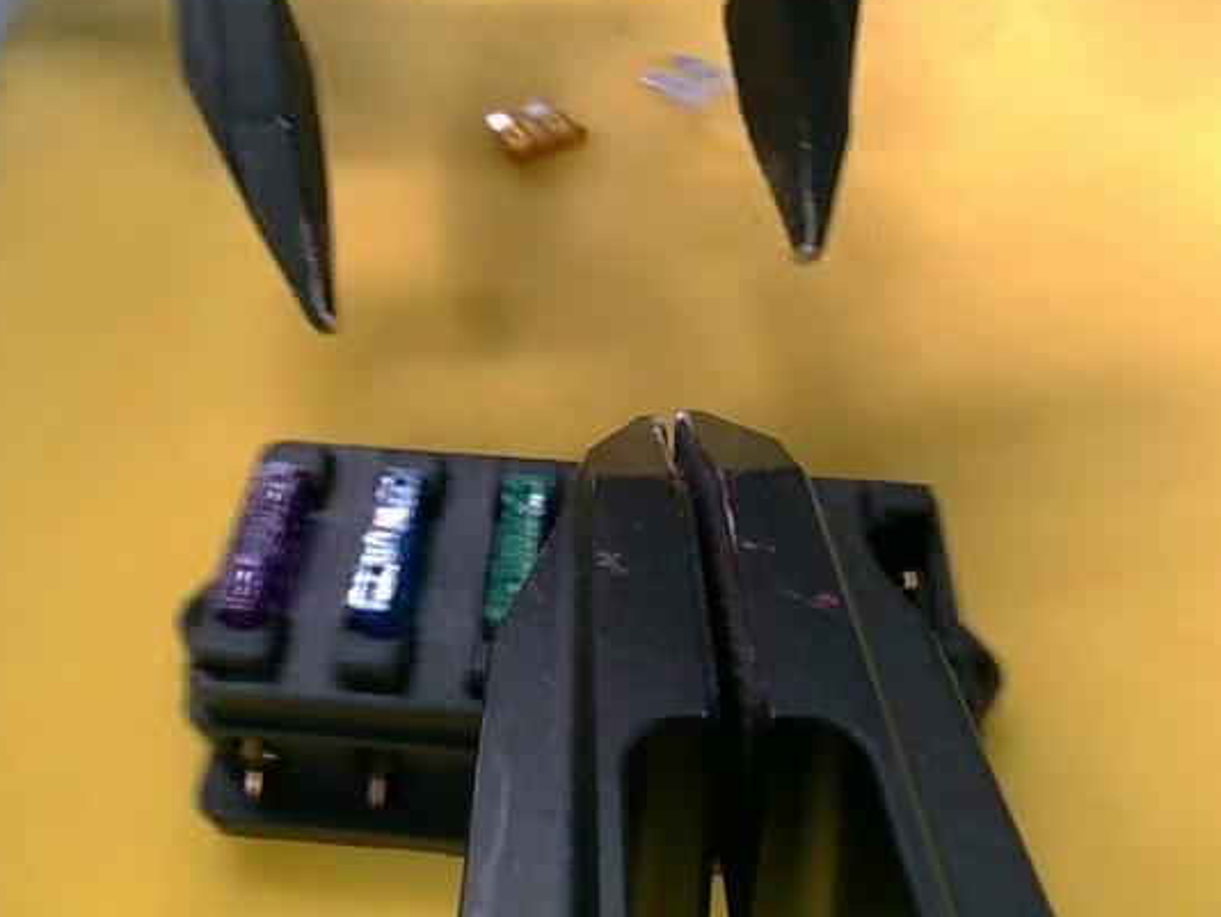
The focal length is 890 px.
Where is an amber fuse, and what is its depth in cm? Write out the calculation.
Position in the image: (538, 126)
Endpoints: (499, 138), (572, 120)
Apparent size = √((572 − 499)² + (138 − 120)²) = 75 px
True size ≈ 1.7 cm
Depth = focal length × true size ÷ apparent size = 890 × 1.7 ÷ 75 = 20.2 cm
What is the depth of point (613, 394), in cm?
15.9
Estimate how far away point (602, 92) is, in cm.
20.7
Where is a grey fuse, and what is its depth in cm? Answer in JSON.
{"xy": [684, 78], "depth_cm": 20.8}
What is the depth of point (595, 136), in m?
0.20
